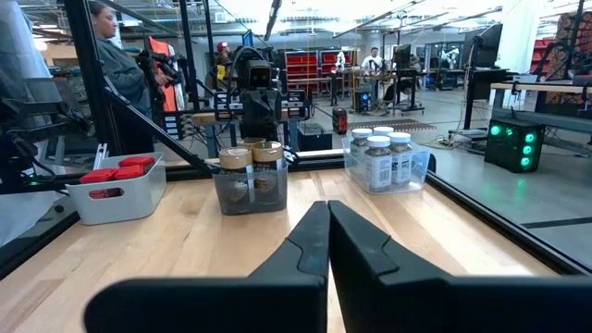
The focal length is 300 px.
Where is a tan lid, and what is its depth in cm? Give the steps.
Pixel: (235, 156)
Edges: (219, 158), (252, 158)
Size in pixels = 252 - 219 = 33 px
Actual size: about 5.6 cm
Distance = focal length * actual size / size in pixels = 300 * 5.6 / 33 = 50.9 cm
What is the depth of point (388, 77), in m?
4.81
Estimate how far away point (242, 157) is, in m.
0.53
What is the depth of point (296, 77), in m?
4.78
